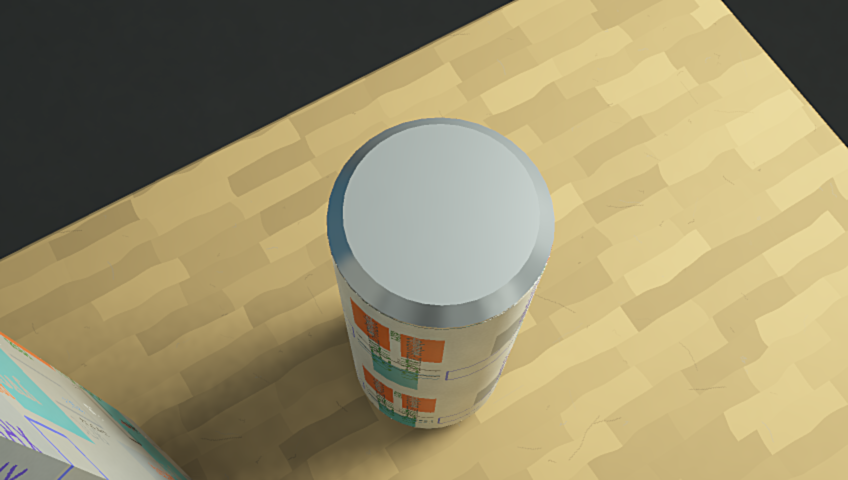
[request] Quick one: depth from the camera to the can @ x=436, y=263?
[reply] 0.205 meters.
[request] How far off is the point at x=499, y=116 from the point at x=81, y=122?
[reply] 0.917 meters.
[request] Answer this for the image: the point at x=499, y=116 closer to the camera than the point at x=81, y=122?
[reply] Yes.
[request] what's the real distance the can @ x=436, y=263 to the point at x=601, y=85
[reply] 0.199 meters.
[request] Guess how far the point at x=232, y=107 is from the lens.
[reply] 1.169 meters.
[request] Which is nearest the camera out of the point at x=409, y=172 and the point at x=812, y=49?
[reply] The point at x=409, y=172.
